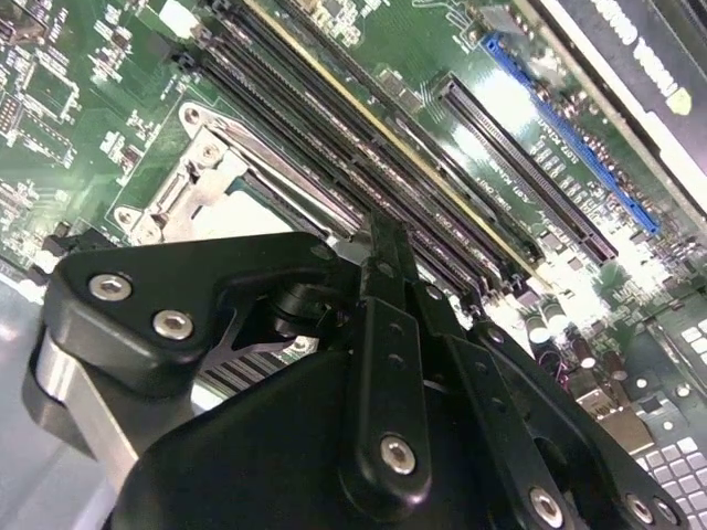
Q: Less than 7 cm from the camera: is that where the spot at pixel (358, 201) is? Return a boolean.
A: false
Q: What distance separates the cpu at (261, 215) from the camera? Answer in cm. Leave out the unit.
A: 16.9
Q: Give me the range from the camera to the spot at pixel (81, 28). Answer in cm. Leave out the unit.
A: 14.8
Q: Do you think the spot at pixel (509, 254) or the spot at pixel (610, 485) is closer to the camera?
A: spot at pixel (610, 485)
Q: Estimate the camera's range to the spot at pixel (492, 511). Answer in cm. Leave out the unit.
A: 6.6
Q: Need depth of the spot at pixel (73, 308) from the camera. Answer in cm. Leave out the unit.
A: 6.7
